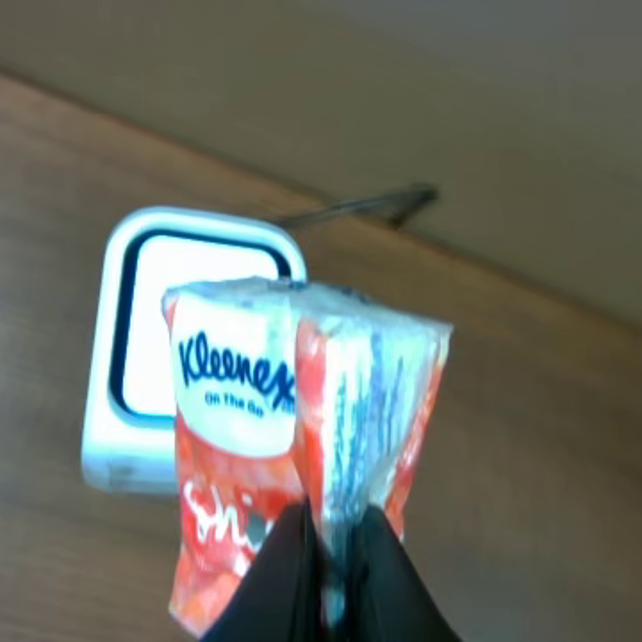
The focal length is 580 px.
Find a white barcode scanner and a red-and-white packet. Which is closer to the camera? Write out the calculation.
White barcode scanner: at (175, 246), depth ≈ 25.0 cm
Red-and-white packet: at (307, 366), depth ≈ 9.0 cm
Depths: 9.0 < 25.0
Closer: red-and-white packet
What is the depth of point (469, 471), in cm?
35.1
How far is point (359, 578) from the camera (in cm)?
7.6
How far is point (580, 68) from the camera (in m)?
0.246
